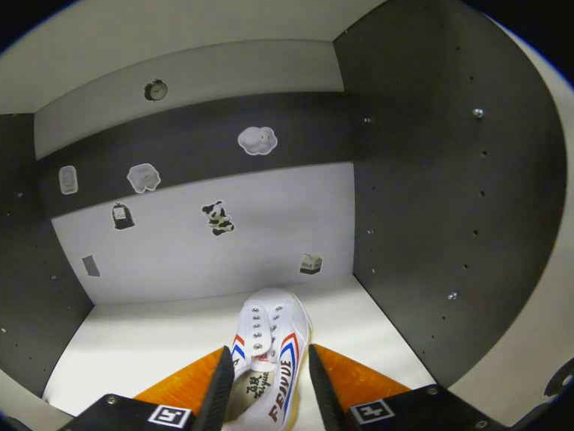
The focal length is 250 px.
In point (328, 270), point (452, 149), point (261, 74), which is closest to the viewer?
point (452, 149)

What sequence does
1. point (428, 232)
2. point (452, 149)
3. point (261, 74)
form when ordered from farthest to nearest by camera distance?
point (261, 74) → point (428, 232) → point (452, 149)

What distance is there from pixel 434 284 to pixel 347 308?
0.558ft

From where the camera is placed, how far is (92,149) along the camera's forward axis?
246 millimetres

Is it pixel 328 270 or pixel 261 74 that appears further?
pixel 328 270

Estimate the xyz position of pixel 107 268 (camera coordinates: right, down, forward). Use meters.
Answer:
(-0.309, 0.096, 0.314)

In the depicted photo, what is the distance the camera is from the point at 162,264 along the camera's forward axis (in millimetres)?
335

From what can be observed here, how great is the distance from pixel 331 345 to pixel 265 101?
14.38 inches

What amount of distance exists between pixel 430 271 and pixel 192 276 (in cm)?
33.9

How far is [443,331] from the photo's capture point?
0.160 meters

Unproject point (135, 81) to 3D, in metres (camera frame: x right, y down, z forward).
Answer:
(-0.200, -0.221, 0.227)

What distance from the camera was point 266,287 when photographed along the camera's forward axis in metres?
0.388

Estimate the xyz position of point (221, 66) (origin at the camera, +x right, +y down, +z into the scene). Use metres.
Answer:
(-0.080, -0.230, 0.248)

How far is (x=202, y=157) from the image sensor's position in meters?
0.292

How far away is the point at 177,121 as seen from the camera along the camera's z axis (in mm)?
266

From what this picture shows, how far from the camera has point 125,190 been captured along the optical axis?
282mm

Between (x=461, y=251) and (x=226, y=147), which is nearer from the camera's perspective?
(x=461, y=251)

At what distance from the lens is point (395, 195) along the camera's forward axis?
0.780 feet

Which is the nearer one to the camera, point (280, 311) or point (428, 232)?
point (428, 232)

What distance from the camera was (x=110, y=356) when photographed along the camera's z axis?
211 millimetres

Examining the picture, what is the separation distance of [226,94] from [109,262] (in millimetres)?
352

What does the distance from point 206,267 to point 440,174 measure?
0.344 metres

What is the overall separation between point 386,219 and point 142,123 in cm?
34.3
